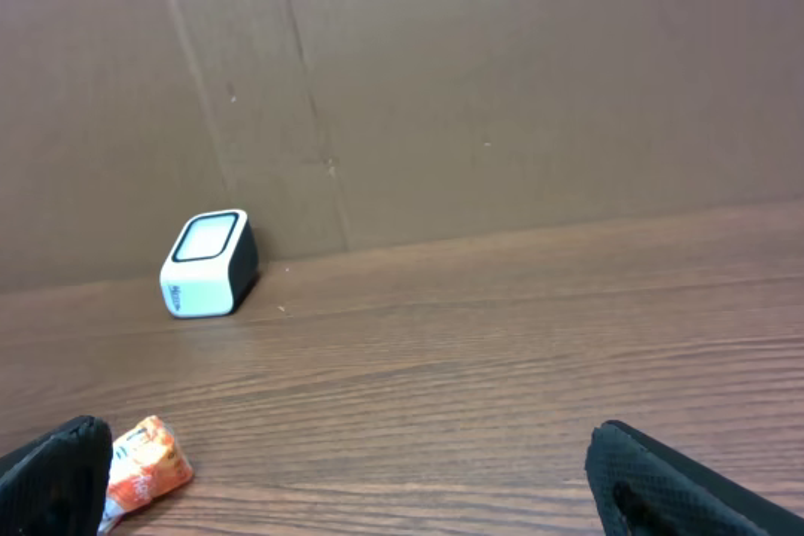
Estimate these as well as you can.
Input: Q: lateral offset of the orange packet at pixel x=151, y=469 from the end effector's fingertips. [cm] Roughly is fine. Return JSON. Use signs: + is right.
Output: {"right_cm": -14}
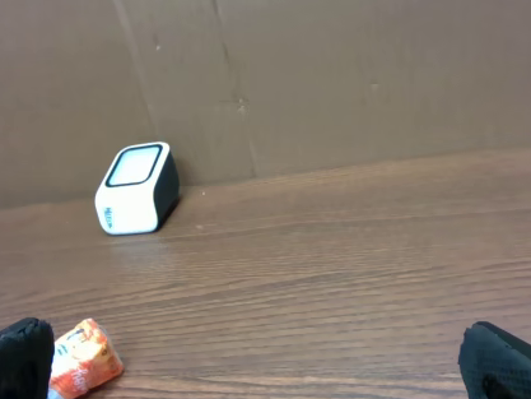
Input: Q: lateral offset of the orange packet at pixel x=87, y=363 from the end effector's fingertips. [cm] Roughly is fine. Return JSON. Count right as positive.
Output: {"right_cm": -14}
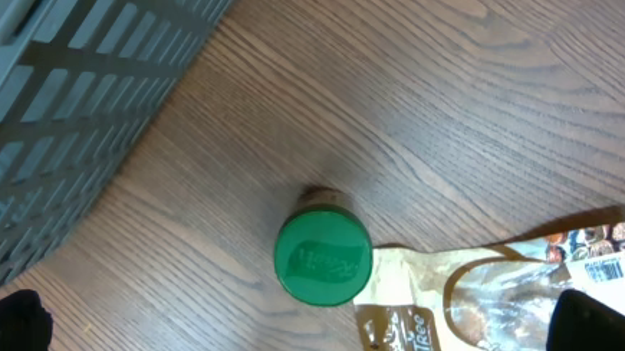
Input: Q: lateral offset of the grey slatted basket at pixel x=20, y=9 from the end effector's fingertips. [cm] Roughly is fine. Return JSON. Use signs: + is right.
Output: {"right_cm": -7}
